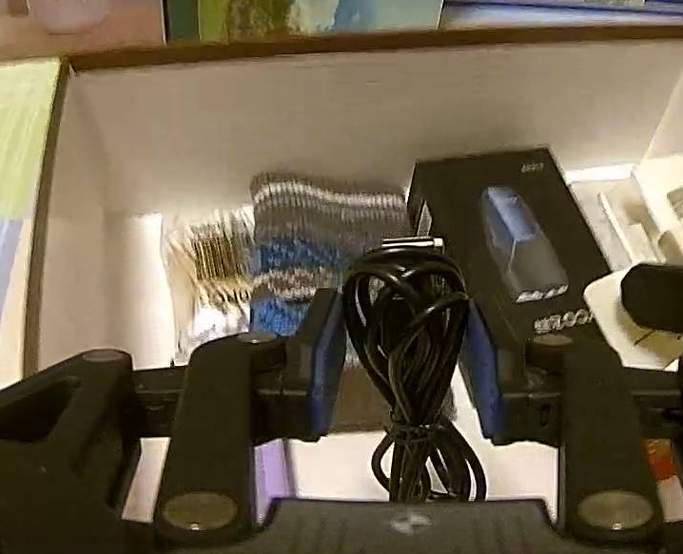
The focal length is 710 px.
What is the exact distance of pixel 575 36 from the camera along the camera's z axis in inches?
13.19

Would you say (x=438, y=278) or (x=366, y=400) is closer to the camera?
(x=438, y=278)

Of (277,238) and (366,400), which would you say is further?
(277,238)

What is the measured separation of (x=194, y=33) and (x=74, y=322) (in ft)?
0.886

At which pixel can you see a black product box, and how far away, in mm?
(514, 237), 340 mm

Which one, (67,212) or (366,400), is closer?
(67,212)

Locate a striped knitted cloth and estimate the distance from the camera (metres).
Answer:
(314,232), 0.347 metres

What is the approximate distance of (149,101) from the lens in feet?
1.050

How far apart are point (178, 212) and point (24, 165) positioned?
0.114 metres

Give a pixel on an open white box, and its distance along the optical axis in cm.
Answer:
[333,104], 34.1 cm

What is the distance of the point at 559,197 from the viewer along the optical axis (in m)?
0.356

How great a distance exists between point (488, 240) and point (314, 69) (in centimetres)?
11.7

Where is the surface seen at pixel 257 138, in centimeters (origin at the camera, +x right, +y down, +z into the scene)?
(-4.3, -6.9, 35.1)

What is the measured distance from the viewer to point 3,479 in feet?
0.220

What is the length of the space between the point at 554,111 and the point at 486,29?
0.075 m

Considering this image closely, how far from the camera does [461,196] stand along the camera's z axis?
0.354 metres

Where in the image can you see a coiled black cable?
(414, 370)

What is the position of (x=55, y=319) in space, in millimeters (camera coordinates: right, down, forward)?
(-104, 19, 245)

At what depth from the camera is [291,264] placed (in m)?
0.332

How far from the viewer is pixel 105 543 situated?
0.061 meters

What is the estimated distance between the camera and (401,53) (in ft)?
1.059
